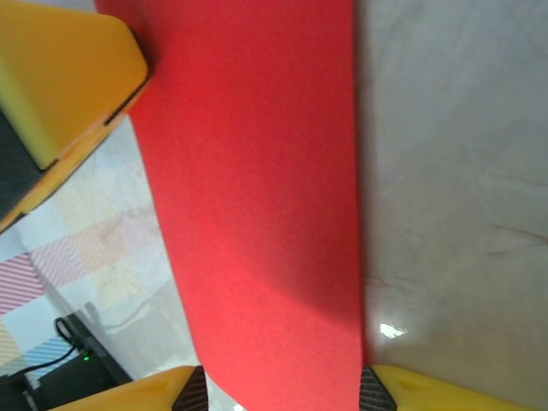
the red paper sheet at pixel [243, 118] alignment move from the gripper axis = left: 0.9 cm / up: 5.8 cm
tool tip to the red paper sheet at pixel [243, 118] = 6.4 cm
